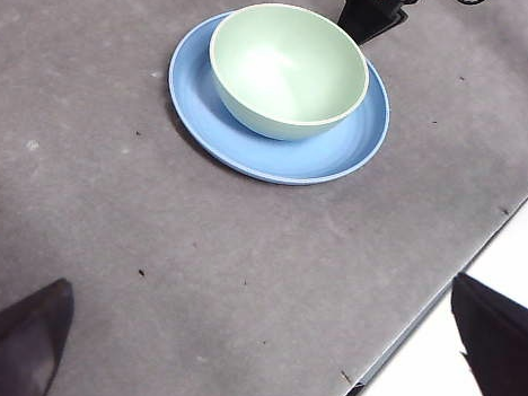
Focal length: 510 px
From the hand's current position, the bowl near column 289, row 66 is to the right.
From the fingertips, the distance to the plate near column 235, row 135 comes to 31.9 cm.
Measured along the approach axis, the fingertips are short of the bowl near column 289, row 66 by 38.2 cm.
